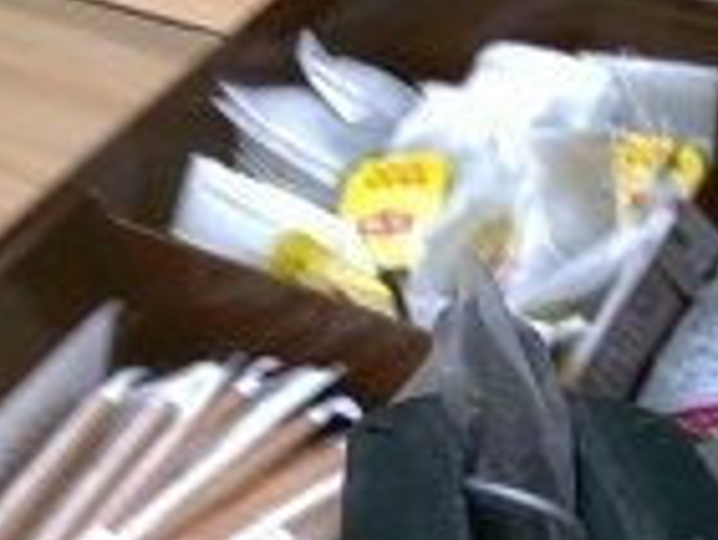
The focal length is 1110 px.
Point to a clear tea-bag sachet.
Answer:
[506,430]

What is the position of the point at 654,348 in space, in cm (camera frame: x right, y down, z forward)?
(7.0, 1.9, 26.0)

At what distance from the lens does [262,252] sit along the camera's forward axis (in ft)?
0.866

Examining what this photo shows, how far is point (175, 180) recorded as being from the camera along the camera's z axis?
0.926 ft

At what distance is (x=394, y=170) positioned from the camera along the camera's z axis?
0.277 meters

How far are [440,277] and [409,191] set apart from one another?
36 millimetres

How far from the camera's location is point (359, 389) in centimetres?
23.9

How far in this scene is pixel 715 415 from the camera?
225mm

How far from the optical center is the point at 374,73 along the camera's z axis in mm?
317

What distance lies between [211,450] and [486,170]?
9.1cm

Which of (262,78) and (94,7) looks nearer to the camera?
(262,78)

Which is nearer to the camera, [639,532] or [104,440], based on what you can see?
[639,532]

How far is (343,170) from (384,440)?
0.191 m

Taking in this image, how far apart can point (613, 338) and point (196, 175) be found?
0.110 meters

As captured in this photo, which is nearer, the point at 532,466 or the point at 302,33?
the point at 532,466

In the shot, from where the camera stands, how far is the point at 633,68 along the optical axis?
30.0 cm

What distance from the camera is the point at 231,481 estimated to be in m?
0.221

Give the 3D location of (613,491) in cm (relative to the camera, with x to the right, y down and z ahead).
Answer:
(2.0, 1.8, 8.6)
